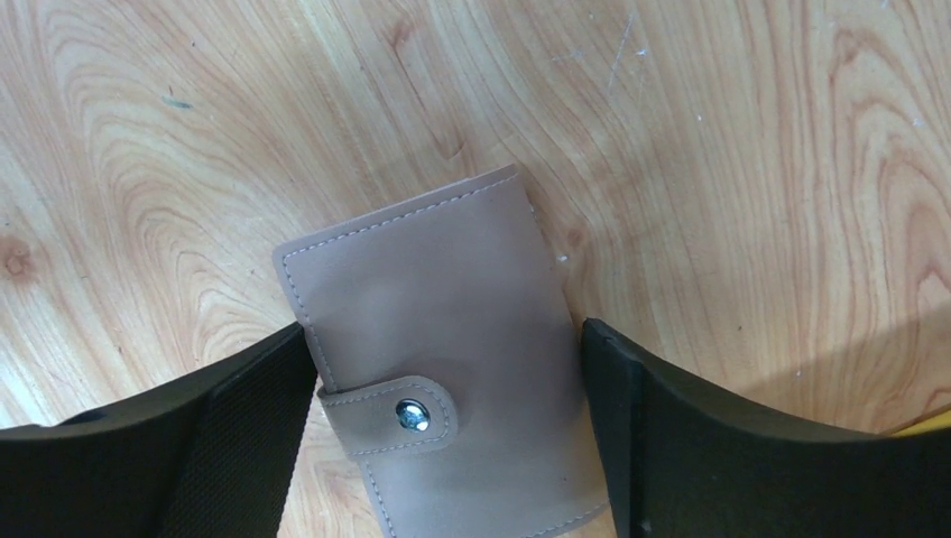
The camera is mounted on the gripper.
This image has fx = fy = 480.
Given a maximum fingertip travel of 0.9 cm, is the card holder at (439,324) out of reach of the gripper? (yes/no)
yes
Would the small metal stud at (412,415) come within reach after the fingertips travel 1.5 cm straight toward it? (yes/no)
no
